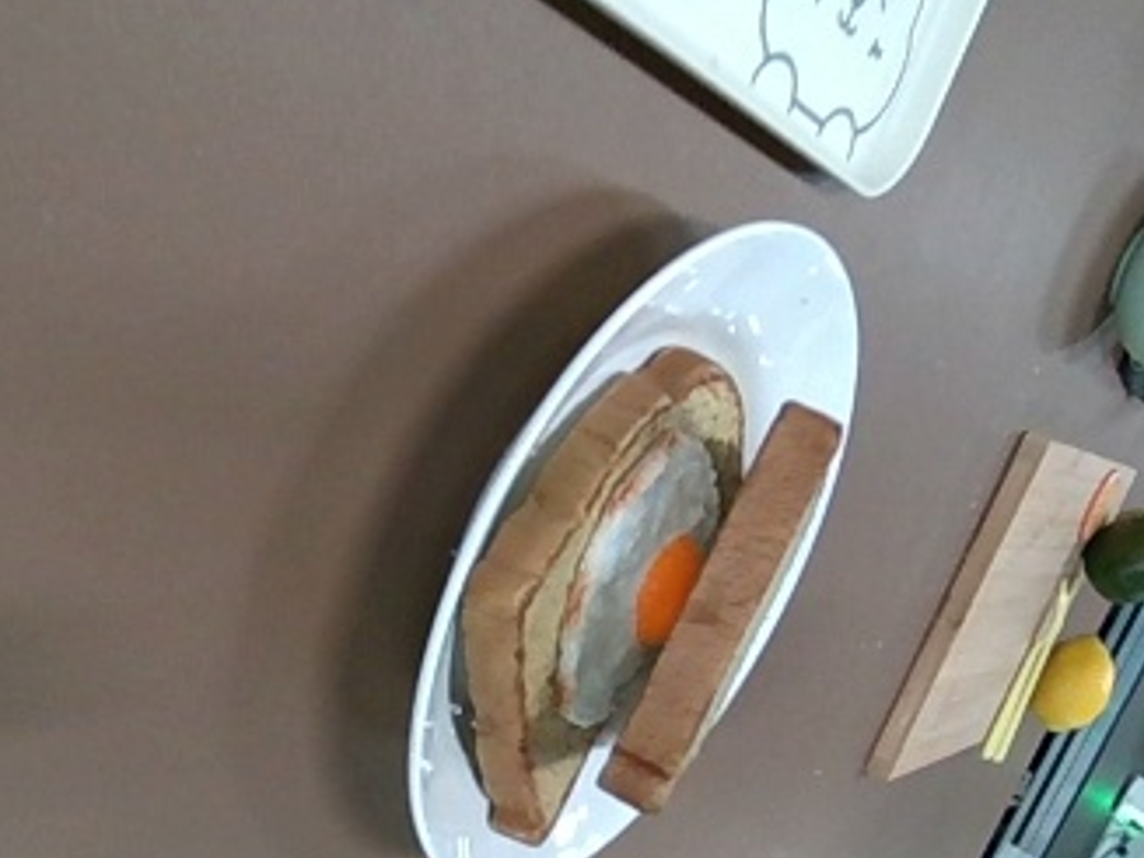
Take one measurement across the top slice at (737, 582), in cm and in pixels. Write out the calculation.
Physical span ≈ 11.3 cm
Edge pixels: (630, 805), (819, 414)
Apparent span = sqrt((819 - 630)^2 + (805 - 414)^2) = 434 px
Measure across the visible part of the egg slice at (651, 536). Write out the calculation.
Physical span ≈ 8.9 cm
Edge pixels: (569, 716), (696, 439)
Apparent span = sqrt((696 - 569)^2 + (716 - 439)^2) = 305 px
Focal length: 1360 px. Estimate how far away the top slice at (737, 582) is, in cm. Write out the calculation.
Distance from the camera = focal length * physical span / apparent span = 1360 * 11.3 / 434 = 35.4 cm
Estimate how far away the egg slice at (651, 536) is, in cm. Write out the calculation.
Distance from the camera = focal length * physical span / apparent span = 1360 * 8.9 / 305 = 39.7 cm
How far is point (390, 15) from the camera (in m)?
0.278
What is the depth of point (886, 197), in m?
0.509
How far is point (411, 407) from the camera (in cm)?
33.8
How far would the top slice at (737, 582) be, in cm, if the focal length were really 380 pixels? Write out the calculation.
Distance from the camera = focal length * physical span / apparent span = 380 * 11.3 / 434 = 9.9 cm
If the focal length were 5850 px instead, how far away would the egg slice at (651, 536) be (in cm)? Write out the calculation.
Distance from the camera = focal length * physical span / apparent span = 5850 * 8.9 / 305 = 170.7 cm
